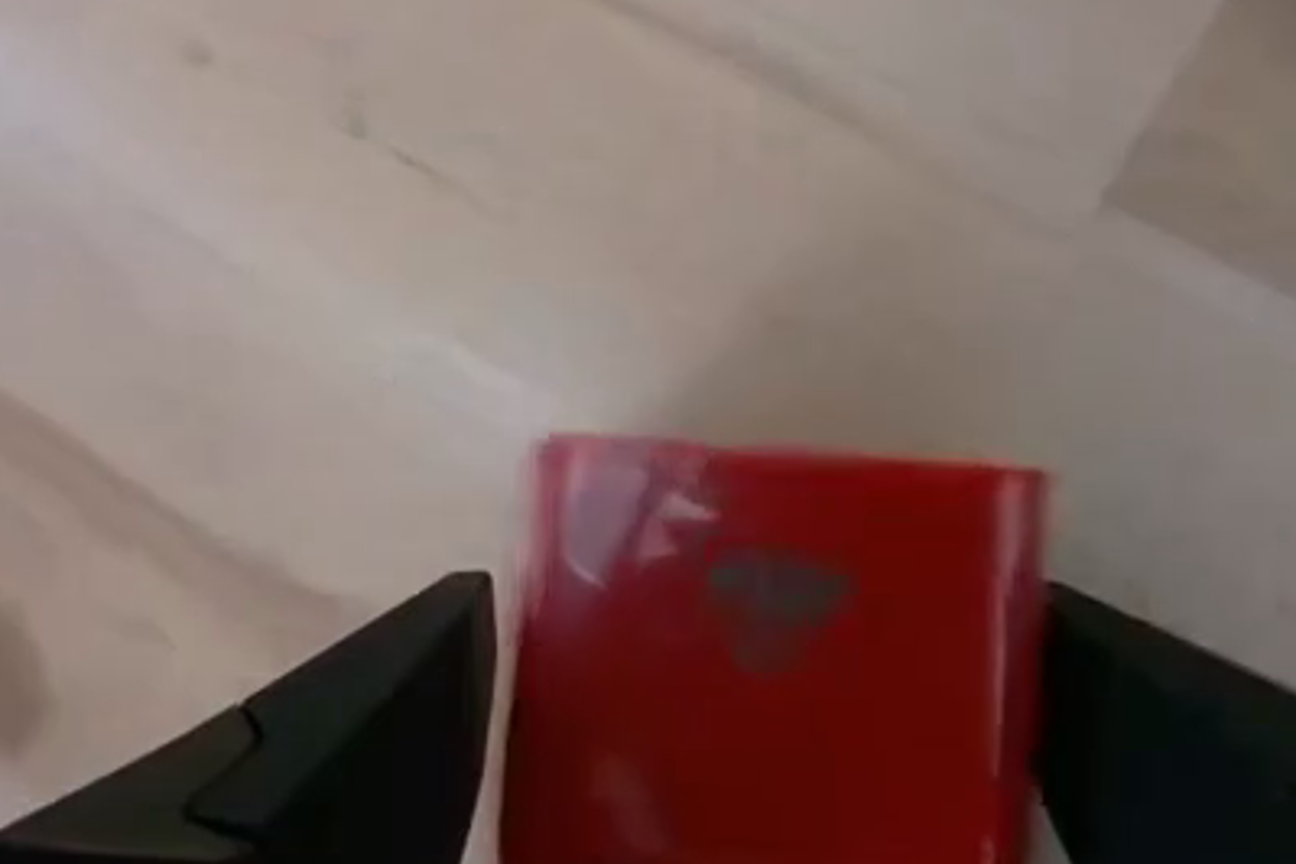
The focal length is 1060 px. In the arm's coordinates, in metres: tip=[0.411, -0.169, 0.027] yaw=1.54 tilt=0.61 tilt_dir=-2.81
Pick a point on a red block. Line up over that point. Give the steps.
Red block: at (764, 810)
Where the gripper would land: (756, 643)
Offset right in the picture: about 0.003 m
Offset up in the picture: about -0.015 m
Picture right, in the arm's axes = (cos(yaw), sin(yaw)) = (cos(1.54), sin(1.54)) = (0.031, 1.000)
Picture up, in the arm's axes = (-sin(yaw), cos(yaw)) = (-1.000, 0.031)
Move = offset right * picture right + offset up * picture up = 0.003 * (0.031, 1.000) + (-0.015) * (-1.000, 0.031) = (0.015, 0.003) m
Target = tip + move = (0.411, -0.169) + (0.015, 0.003) = (0.426, -0.166) m
Distance to move = sqrt(0.015^2 + 0.003^2) = 0.015 m
Lined up already (within 0.02 m)? 0.015 < 0.02, so yes
